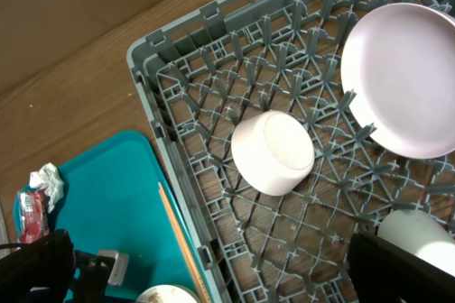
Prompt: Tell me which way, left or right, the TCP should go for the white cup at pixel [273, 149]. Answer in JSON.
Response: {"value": "right"}

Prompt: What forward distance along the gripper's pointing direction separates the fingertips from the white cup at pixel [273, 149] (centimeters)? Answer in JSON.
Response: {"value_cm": 25.6}

